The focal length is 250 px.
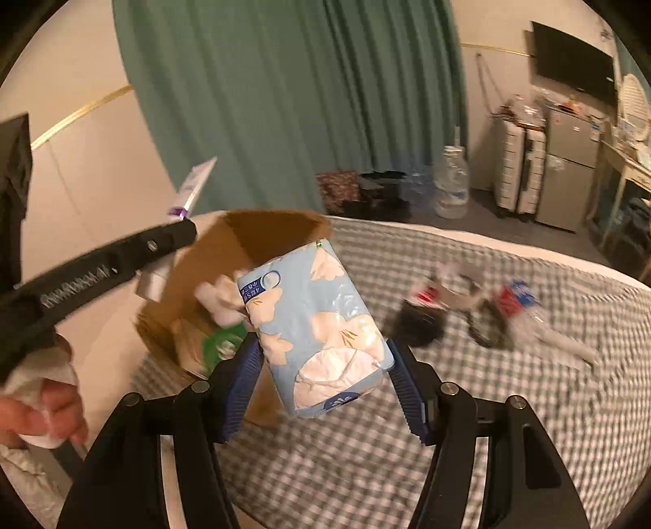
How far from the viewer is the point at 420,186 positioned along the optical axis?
1416 mm

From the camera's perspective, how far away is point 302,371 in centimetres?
9.1

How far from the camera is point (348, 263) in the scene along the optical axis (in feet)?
1.480

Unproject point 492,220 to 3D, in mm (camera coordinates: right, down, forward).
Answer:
(1061, -333, 1317)

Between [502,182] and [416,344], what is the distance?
4.707 ft

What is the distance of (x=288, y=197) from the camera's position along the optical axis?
126.4 centimetres

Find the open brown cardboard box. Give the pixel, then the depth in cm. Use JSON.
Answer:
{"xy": [261, 244], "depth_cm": 43.9}

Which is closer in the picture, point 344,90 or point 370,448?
point 370,448

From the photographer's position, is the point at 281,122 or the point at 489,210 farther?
the point at 489,210

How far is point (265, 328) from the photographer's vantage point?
101 millimetres

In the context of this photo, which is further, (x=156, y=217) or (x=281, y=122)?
(x=281, y=122)

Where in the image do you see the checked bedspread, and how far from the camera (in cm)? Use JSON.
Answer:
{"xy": [366, 468], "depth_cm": 22.3}

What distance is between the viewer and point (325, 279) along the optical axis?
109 millimetres

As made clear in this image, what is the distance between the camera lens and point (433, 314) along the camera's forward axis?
0.315m

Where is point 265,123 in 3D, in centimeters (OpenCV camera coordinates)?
(-28.4, -70.6, 100.6)

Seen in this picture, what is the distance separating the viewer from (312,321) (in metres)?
0.100

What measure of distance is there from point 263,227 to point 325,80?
158.2 cm

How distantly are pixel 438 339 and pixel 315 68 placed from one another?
1723 millimetres

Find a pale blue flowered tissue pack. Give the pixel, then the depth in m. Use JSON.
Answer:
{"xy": [313, 326], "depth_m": 0.099}

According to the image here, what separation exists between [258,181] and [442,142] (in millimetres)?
1428
